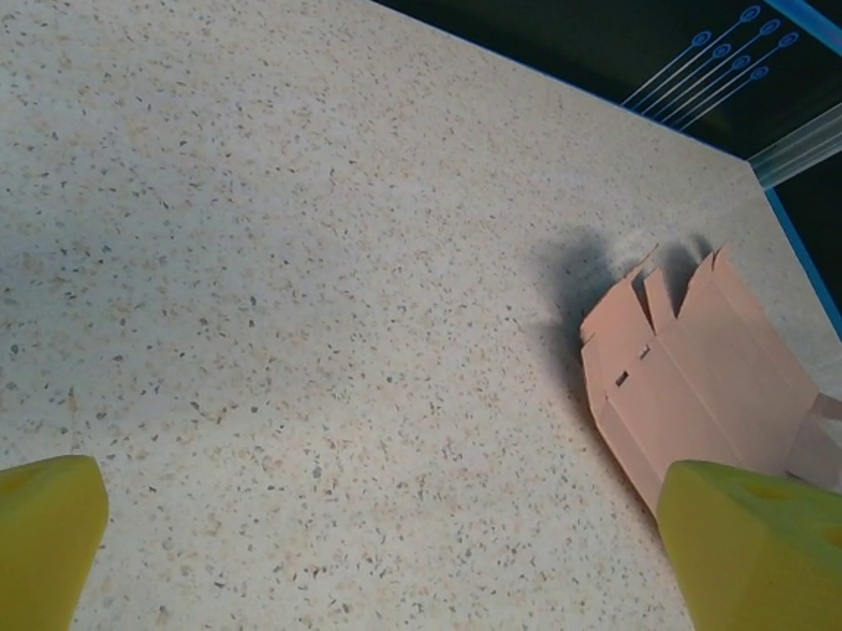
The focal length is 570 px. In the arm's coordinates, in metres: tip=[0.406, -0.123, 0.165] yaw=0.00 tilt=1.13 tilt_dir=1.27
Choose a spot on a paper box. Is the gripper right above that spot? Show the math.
Paper box: at (703, 374)
Going straight down, the gripper lands at: (158, 568)
Gap right in the picture ≈ 0.385 m
Gap up in the picture ≈ 0.159 m
Picture right, in the arm's axes = (cos(yaw), sin(yaw)) = (cos(0.00), sin(0.00)) = (1.000, 0.000)
Picture up, in the arm's axes = (-sin(yaw), cos(yaw)) = (0.000, 1.000)
Move = gap right · picture right + gap up · picture up = 0.385 · (1.000, 0.000) + 0.159 · (0.000, 1.000) = (0.385, 0.159) m
Goal = tip + move = (0.406, -0.123) + (0.385, 0.159) = (0.791, 0.036) m
Length of the move = √(0.385² + 0.159²) = 0.417 m
Lined up (within 0.02 m)? 0.417 ≥ 0.02, so no
